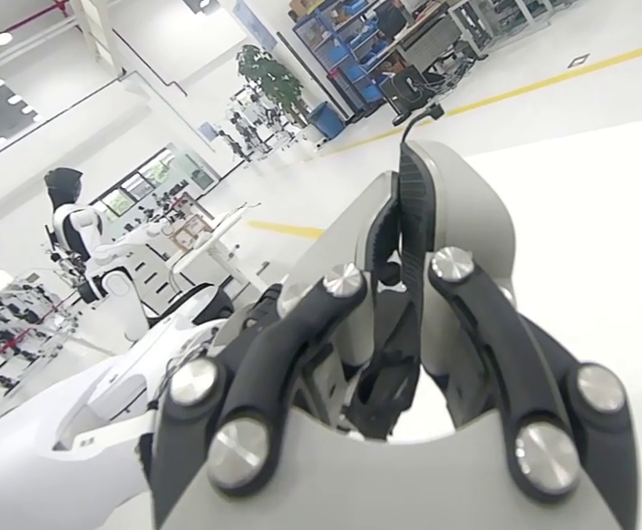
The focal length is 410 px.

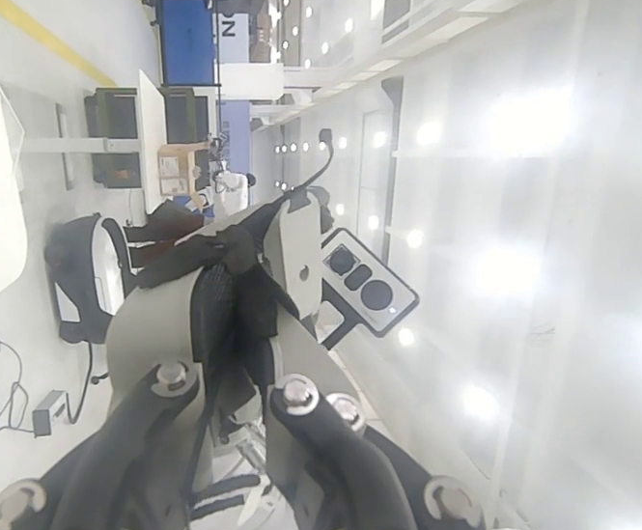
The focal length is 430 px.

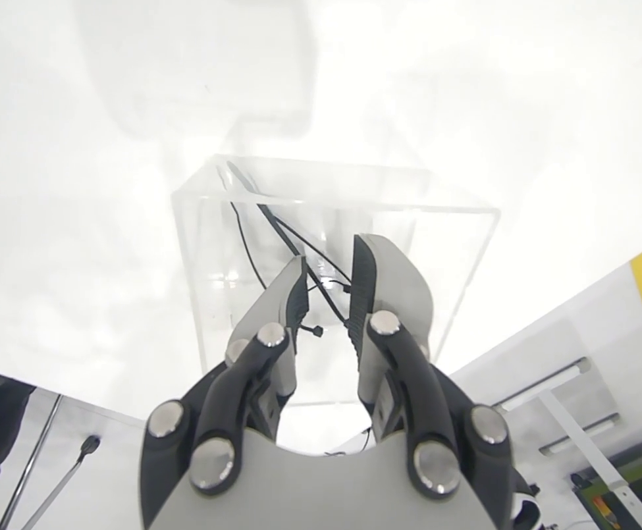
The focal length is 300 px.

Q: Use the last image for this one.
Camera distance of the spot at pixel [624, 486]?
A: 3.6 feet
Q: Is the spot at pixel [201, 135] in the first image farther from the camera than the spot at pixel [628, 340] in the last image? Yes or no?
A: yes
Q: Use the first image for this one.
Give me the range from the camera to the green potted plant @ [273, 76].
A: 16.7 feet
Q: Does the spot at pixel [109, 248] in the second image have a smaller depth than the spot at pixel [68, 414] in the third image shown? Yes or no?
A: no
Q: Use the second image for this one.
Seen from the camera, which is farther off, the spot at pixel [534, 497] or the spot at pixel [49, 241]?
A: the spot at pixel [534, 497]
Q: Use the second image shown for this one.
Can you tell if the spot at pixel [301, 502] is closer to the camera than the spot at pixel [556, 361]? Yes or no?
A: yes
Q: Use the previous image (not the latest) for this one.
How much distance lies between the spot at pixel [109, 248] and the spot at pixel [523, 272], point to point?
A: 14.7 feet
